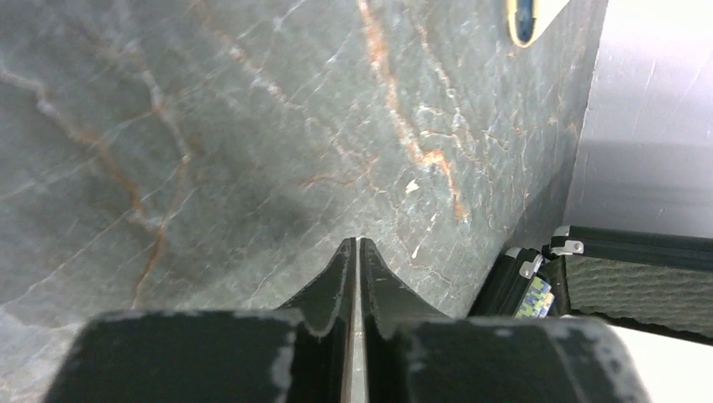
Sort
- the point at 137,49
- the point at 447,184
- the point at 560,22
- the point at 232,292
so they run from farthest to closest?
the point at 560,22 > the point at 447,184 > the point at 232,292 > the point at 137,49

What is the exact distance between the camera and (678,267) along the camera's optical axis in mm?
278

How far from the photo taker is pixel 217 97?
0.104 m

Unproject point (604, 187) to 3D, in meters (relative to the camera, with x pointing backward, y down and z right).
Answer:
(-0.459, -0.020, 0.307)

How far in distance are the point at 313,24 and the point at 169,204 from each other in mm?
73

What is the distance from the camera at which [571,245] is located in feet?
1.030

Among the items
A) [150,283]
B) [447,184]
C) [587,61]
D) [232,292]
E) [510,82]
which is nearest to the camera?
[150,283]

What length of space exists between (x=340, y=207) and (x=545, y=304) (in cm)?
29.5

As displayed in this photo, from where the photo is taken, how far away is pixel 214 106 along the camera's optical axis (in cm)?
10.4

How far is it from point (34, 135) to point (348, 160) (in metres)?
0.099

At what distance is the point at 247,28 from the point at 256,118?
26 mm

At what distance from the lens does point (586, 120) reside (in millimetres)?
425

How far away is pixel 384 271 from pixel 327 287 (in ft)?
0.066

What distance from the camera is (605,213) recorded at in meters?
0.477

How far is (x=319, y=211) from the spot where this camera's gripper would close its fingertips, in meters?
0.022

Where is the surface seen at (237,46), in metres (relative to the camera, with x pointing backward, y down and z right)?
(-0.104, -0.045, -0.036)

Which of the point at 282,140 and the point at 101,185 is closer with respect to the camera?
the point at 101,185

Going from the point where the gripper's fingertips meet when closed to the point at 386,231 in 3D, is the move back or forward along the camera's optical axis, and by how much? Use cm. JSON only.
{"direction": "forward", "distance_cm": 4.2}

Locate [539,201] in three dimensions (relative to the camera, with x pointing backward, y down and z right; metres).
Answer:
(-0.395, -0.002, 0.192)

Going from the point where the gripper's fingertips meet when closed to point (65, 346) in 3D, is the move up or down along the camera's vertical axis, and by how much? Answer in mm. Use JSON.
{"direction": "down", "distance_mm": 20}

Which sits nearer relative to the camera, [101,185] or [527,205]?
[101,185]

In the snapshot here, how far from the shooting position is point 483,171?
25.8 cm

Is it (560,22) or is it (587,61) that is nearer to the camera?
(560,22)

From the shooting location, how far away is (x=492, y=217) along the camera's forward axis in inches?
11.84

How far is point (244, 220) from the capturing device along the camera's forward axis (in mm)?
124

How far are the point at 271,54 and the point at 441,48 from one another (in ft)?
0.319

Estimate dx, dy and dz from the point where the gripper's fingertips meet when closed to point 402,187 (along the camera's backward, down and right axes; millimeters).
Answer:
(-40, -26, 23)
